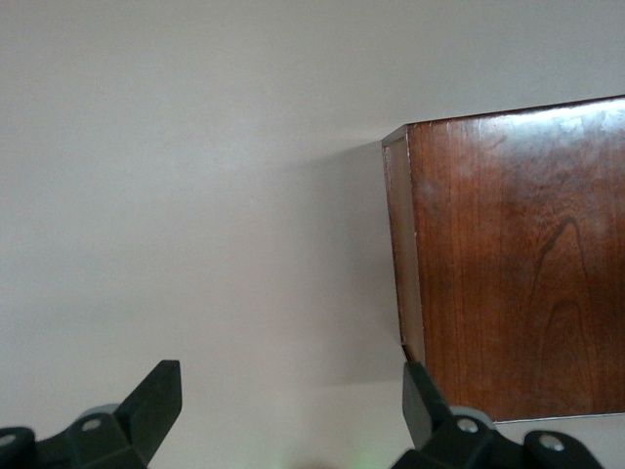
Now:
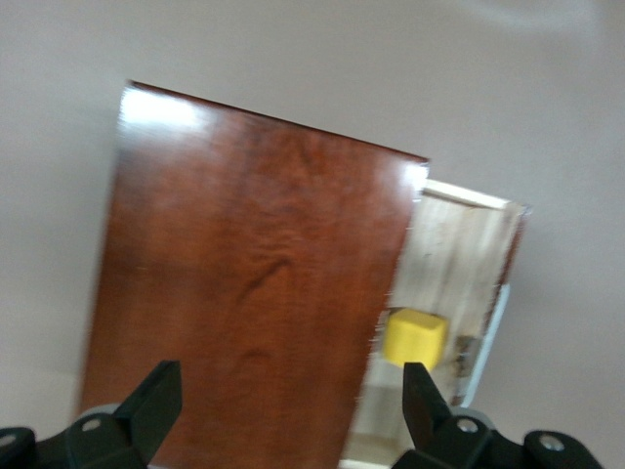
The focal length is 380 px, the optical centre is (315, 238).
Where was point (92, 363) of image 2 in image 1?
[432, 352]
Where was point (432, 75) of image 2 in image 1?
[580, 16]
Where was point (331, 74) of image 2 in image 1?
[485, 56]
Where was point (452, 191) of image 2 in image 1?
out of view
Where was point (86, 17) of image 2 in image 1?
[272, 94]
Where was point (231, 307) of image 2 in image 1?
[533, 272]
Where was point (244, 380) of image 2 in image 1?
[559, 328]
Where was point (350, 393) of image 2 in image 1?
out of view
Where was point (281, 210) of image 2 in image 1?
[554, 180]
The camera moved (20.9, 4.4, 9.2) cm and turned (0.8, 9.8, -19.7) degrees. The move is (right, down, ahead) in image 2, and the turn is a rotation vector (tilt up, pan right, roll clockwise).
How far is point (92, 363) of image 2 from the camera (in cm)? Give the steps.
Same point in image 1: (432, 352)
Lens distortion: small
Corrected for the turn = (432, 352) rotated by (-0.8, -9.8, 19.7) degrees = (321, 376)
Disparity in x = 321 - 92 = 229 px
Pixels from centre = 321 - 315 = 6 px
Depth = (focal length × move right - pixels from centre × move ahead) / disparity = (380 × 20.9 - 6 × 9.2) / 229 = (7942 - 55.2) / 229 = 7886.8 / 229 = 34.4 cm
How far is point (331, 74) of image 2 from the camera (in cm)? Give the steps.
Same point in image 1: (485, 56)
Lens distortion: small
Corrected for the turn = (485, 56) rotated by (-0.8, -9.8, 19.7) degrees = (458, 127)
Disparity in x = 458 - 331 = 127 px
Pixels from centre = 458 - 315 = 143 px
Depth = (focal length × move right - pixels from centre × move ahead) / disparity = (380 × 20.9 - 143 × 9.2) / 127 = (7942 - 1315.6) / 127 = 6626.4 / 127 = 52.2 cm
